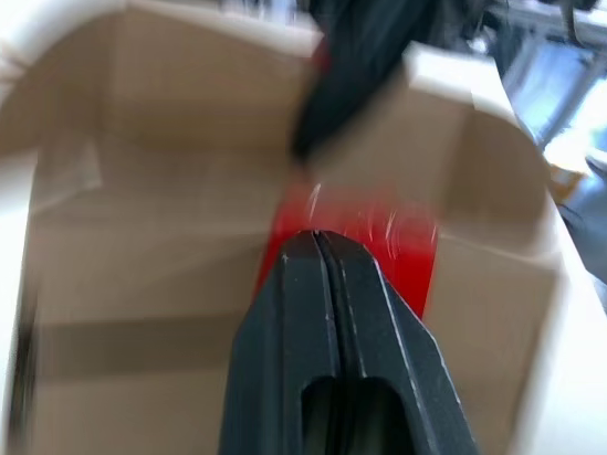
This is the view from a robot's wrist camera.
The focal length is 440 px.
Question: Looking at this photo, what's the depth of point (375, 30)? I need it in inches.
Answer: 5.9 inches.

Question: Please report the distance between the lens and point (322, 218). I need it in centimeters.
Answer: 10.0 centimeters.

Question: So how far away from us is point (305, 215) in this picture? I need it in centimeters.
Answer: 10.1 centimeters.

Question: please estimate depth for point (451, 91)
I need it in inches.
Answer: 7.0 inches.

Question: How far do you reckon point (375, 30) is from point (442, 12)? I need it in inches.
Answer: 1.0 inches.

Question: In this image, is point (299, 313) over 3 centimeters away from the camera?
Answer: Yes.

